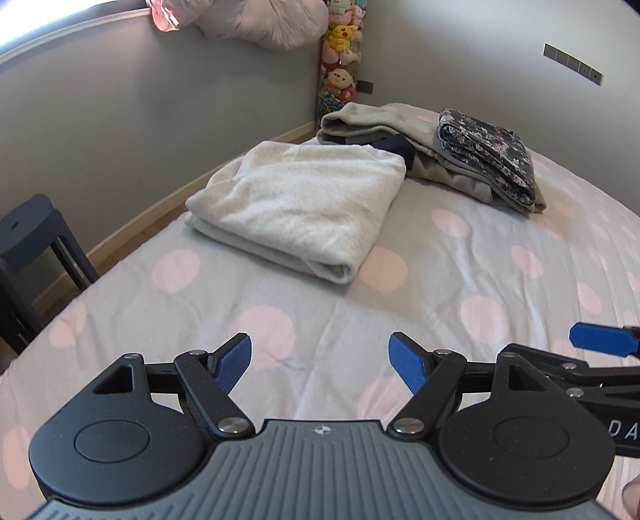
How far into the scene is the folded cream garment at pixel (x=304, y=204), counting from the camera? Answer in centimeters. 34.4 cm.
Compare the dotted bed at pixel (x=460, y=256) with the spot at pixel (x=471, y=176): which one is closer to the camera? The dotted bed at pixel (x=460, y=256).
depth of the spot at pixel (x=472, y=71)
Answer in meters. 1.380 m.
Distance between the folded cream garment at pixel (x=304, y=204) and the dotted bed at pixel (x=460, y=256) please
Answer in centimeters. 23.3 cm.
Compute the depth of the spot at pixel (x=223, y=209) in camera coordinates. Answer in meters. 0.344 m.
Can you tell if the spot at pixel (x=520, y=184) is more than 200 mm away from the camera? Yes.
